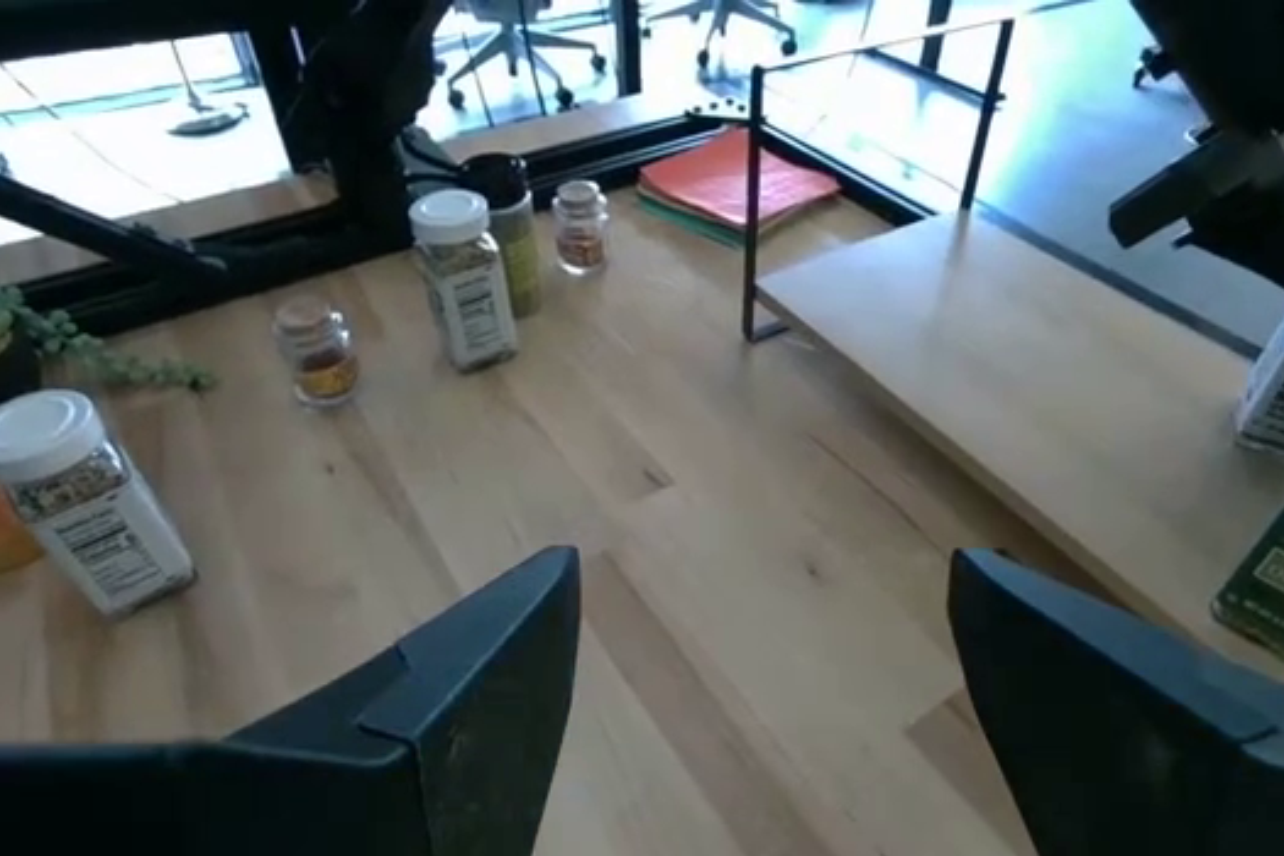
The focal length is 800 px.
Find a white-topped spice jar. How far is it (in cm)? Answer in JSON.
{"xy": [40, 443], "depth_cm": 32.0}
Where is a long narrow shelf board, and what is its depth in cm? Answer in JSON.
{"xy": [1062, 390], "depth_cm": 44.4}
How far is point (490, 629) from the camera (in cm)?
7.9
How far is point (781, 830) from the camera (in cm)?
31.4
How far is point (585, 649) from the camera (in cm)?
37.4
